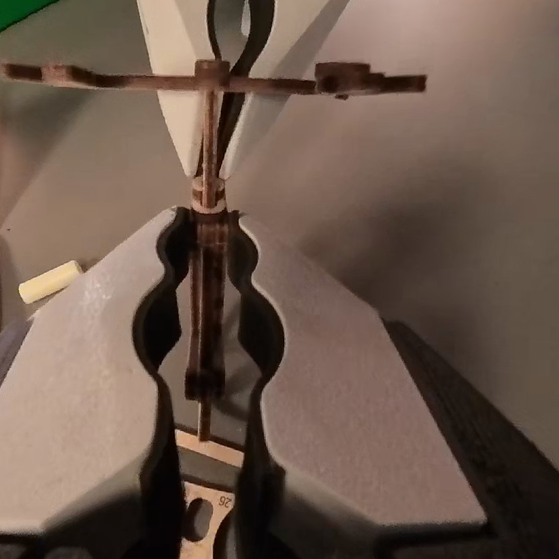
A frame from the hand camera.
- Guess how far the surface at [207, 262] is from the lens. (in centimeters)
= 13.6
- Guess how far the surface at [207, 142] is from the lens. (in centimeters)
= 12.7
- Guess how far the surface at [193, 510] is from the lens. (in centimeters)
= 17.3
